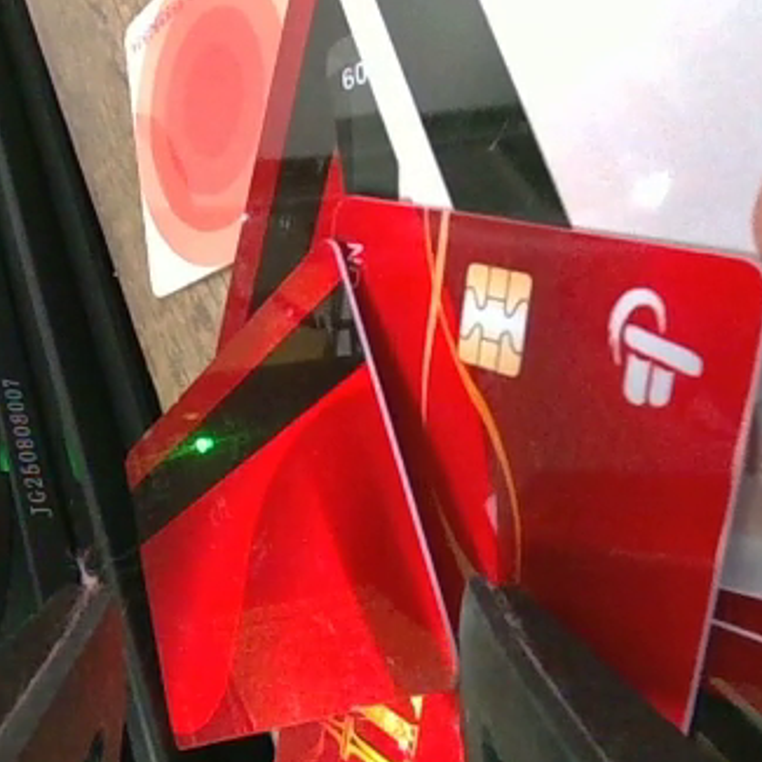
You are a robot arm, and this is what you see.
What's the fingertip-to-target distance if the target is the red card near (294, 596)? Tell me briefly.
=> The distance separating the red card near (294, 596) from the fingertips is 3.3 cm.
